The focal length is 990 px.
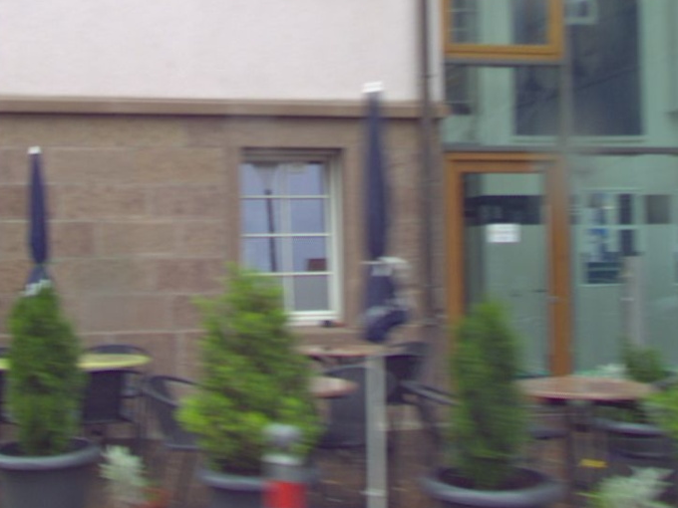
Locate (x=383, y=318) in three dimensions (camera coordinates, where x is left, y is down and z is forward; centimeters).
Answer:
(-18, 27, 434)

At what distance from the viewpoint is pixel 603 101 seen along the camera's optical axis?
35.6 feet

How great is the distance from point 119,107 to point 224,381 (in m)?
2.27

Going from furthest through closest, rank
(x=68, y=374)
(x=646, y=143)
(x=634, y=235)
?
1. (x=634, y=235)
2. (x=646, y=143)
3. (x=68, y=374)

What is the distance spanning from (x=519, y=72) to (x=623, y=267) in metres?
2.40

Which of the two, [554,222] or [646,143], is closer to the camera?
[646,143]

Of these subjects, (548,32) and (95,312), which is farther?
(548,32)

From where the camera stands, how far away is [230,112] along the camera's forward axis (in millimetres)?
7943

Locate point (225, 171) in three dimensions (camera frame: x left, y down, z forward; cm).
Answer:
(92, -64, 793)

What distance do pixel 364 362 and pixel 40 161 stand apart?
102 inches

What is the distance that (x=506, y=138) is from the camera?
10.4m

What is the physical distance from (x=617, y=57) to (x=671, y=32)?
62 cm

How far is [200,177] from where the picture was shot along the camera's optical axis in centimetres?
786

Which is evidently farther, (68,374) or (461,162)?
(461,162)

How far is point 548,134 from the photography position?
10.6m

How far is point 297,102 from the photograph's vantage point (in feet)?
26.5

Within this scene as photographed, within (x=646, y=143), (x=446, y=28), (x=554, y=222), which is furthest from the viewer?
(x=554, y=222)

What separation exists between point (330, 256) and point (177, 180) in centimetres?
152

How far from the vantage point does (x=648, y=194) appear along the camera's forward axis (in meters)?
9.38

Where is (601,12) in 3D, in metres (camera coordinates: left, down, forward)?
(-2.71, -2.47, 10.86)

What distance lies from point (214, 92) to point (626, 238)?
402cm

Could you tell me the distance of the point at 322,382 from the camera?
812cm

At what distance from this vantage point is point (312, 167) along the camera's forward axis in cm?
858
